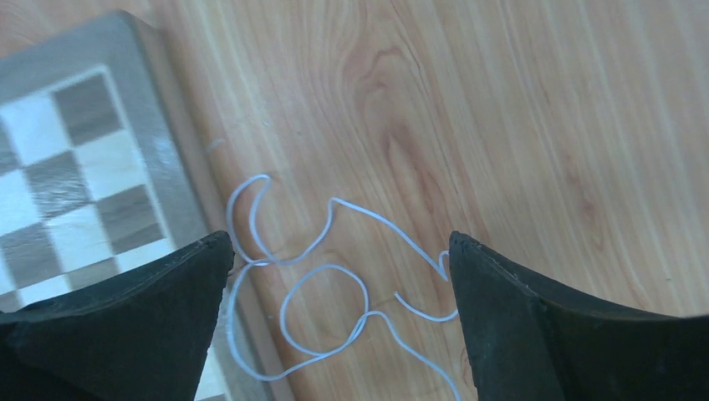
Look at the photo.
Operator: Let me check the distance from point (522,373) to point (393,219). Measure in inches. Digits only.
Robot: 4.7
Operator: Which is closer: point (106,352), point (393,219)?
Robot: point (106,352)
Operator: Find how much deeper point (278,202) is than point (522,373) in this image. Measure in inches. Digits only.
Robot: 4.7
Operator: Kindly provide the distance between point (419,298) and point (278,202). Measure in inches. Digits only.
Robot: 3.7
